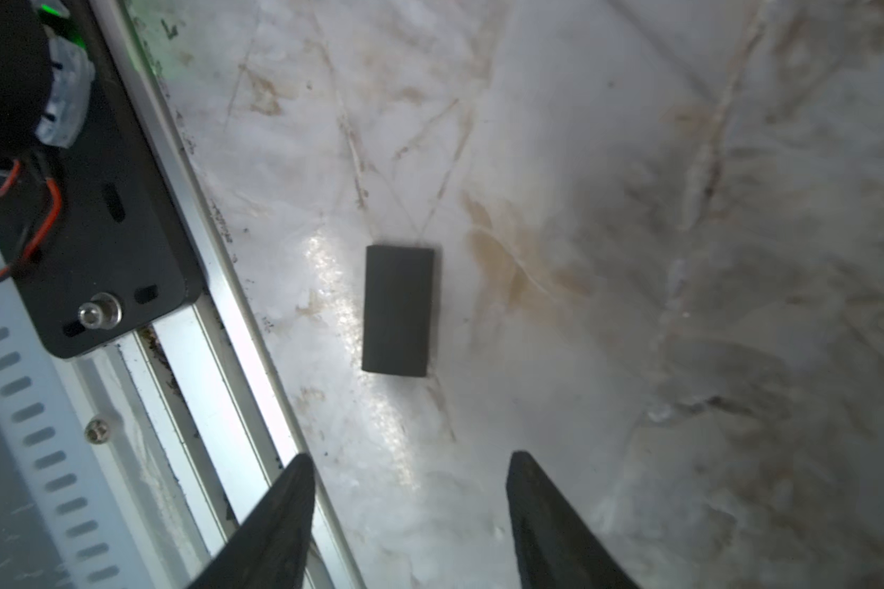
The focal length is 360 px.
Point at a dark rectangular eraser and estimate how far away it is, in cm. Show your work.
Location: (400, 267)
Endpoints: (393, 374), (401, 247)
Size in pixels = sqrt((401 - 393)^2 + (374 - 247)^2) = 127 px
Actual size: about 4.4 cm
Distance from the camera = focal length * actual size / size in pixels = 360 * 4.4 / 127 = 12.5 cm
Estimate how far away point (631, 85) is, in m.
0.12
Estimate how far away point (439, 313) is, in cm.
13.8
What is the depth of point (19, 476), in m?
0.16
